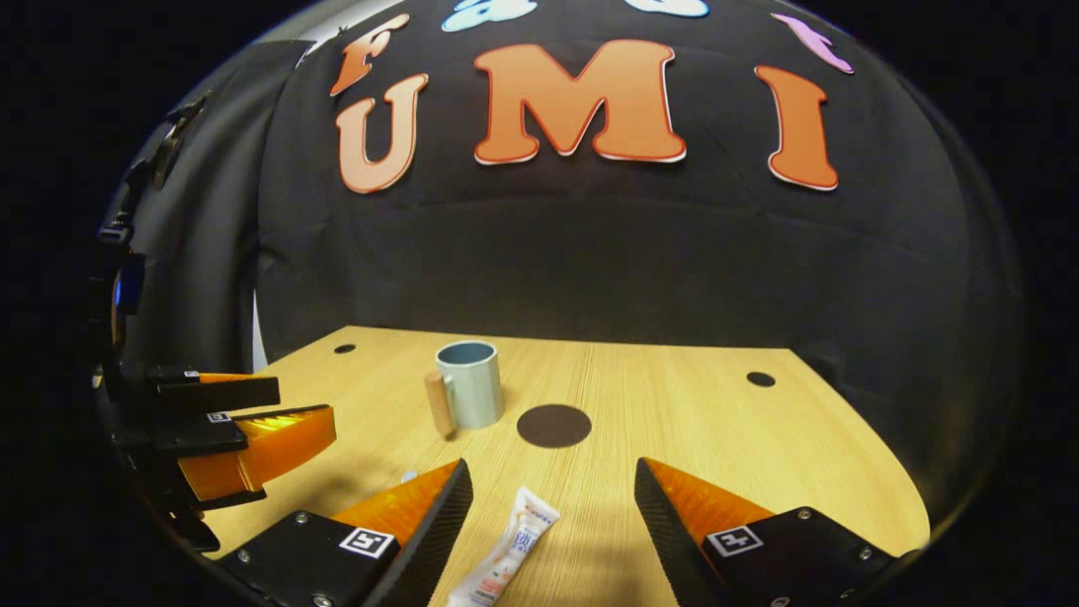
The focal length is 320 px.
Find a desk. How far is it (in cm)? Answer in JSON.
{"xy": [755, 460], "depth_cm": 26.0}
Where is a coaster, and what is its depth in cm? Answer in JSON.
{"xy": [555, 426], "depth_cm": 35.1}
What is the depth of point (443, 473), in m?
0.12
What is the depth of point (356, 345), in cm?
60.7
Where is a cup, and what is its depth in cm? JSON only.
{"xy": [469, 384], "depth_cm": 32.4}
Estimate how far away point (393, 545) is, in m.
0.06
